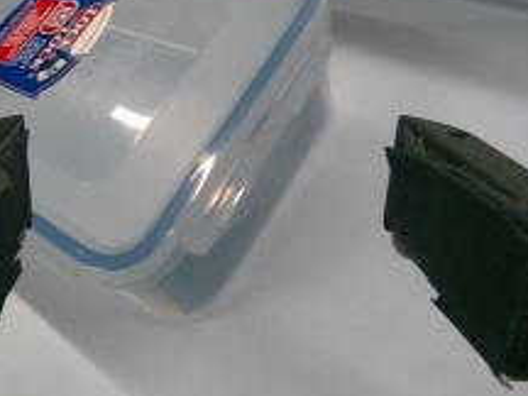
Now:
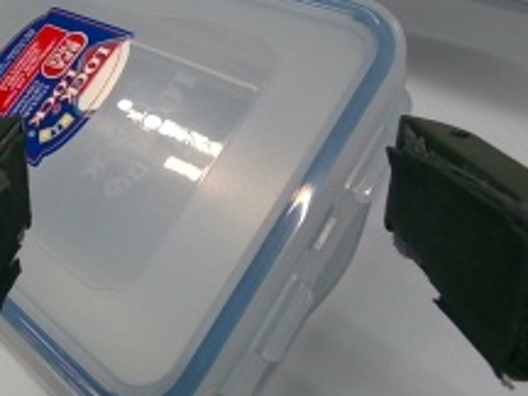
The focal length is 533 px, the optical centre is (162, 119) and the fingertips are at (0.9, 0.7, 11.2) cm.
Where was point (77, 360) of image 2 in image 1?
[65, 231]
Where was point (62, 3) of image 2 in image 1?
out of view
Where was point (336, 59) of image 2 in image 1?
[272, 9]
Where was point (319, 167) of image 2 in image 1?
[255, 86]
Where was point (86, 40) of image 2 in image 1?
[77, 5]
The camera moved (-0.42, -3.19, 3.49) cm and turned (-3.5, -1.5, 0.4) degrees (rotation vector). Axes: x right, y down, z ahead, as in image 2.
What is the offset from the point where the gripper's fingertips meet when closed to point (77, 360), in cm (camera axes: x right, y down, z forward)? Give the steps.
In image 1: (65, 231)
Lens distortion: small
Corrected for the turn = (65, 231) rotated by (3.5, 1.5, -0.4) degrees = (81, 198)
Shift in y = 198 - 360 = -162 px
Pixels from centre = 198 - 119 = 79 px
Depth = (focal length * move down - pixels from centre * move ahead) / shift = (533 * (-3.19) - 79 * 3.49) / (-162) = (-1700.27 - 275.71) / (-162) = -1975.98 / (-162) = 12.2 cm
Right of the camera = (x - centre x) * depth / focal length = (77 - 162) * 12.2 / 533 = -1.9 cm
Down from the camera = (y - centre y) * depth / focal length = (360 - 119) * 12.2 / 533 = 5.5 cm
From the fingertips = (right, down, depth) - fingertips = (-1.9, 5.5, 12.2) - (0.9, 0.7, 11.2) = (-2.8, 4.8, 1.0) cm
Between the fingers? no
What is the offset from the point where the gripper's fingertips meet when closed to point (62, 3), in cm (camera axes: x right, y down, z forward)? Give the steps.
In image 1: out of view, so can't triangulate
Estimated depth ~ 19.0 cm
Right of the camera = (x - centre x) * depth / focal length = (62 - 162) * 19.0 / 533 = -3.6 cm
Down from the camera = (y - centre y) * depth / focal length = (3 - 119) * 19.0 / 533 = -4.1 cm
From the fingertips = (right, down, depth) - fingertips = (-3.6, -4.1, 19.0) - (0.9, 0.7, 11.2) = (-4.5, -4.8, 7.8) cm
Between the fingers? no
